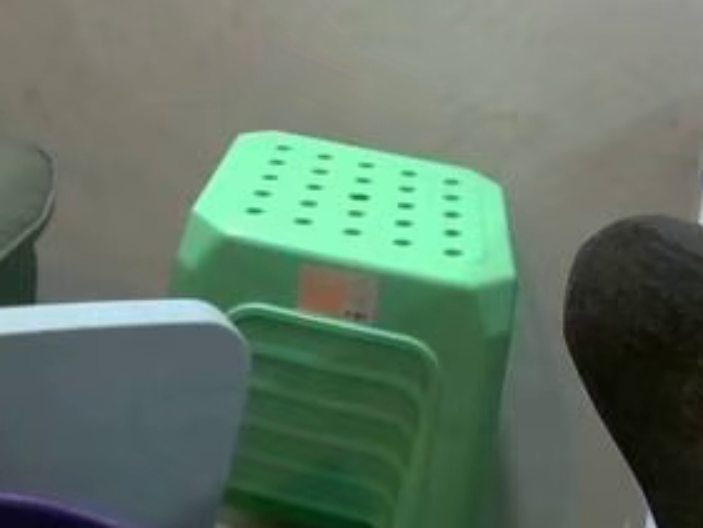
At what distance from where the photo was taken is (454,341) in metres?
0.783

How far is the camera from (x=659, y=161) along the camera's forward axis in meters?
0.970

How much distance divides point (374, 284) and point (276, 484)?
20.0 centimetres

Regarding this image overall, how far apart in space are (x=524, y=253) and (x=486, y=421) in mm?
267

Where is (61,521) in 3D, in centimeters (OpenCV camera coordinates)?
(-13.2, 11.7, 45.9)

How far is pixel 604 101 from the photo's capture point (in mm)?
964

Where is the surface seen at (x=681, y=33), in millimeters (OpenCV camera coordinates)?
(290, -206, 929)

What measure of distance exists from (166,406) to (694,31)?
24.14 inches

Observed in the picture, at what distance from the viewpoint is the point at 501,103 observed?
992 mm

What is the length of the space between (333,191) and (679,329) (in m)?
0.768

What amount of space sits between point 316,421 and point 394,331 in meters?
0.102

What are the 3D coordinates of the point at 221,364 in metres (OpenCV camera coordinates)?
(-0.074, 0.056, 0.575)

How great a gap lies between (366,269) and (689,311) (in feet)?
2.230

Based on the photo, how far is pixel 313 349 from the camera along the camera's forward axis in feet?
2.608

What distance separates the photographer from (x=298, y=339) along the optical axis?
2.602 feet

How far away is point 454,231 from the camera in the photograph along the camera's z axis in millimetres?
831

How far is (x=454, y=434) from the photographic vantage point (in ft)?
2.657

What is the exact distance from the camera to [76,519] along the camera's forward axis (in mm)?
460
